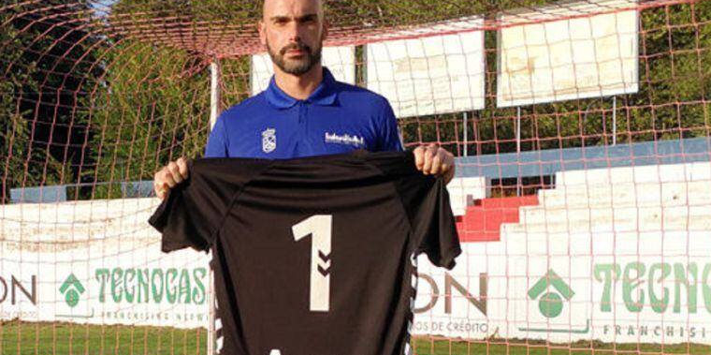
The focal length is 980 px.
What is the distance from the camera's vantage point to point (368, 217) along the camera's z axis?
2.56 metres

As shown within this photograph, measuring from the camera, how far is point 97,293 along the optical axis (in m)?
14.3

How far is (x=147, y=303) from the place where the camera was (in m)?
13.7

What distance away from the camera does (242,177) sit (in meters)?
2.55

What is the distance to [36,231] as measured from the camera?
17.1 metres

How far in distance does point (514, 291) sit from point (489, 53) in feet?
29.7

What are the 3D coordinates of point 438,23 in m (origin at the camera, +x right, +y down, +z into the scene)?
(0.57, -1.06, 6.84)

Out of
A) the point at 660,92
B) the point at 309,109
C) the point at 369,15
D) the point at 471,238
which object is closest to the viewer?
the point at 309,109

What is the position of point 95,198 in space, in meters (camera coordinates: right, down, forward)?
(-4.12, 0.33, 15.36)

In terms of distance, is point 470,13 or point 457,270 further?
point 457,270

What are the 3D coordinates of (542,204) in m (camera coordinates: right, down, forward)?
(2.47, 0.36, 13.19)

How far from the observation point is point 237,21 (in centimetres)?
623

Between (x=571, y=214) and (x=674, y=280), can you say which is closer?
(x=674, y=280)

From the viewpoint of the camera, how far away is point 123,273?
14087mm

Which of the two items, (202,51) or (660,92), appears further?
(660,92)

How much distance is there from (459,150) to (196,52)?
14465 millimetres

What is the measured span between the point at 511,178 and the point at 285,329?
50.3ft

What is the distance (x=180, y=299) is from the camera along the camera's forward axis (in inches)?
528

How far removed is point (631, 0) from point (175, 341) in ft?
24.5

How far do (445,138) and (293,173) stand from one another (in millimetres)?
19307

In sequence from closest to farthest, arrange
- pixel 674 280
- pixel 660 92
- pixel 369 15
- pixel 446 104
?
pixel 369 15 < pixel 674 280 < pixel 446 104 < pixel 660 92

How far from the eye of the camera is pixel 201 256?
13209mm

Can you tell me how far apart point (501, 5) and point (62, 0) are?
9.55ft
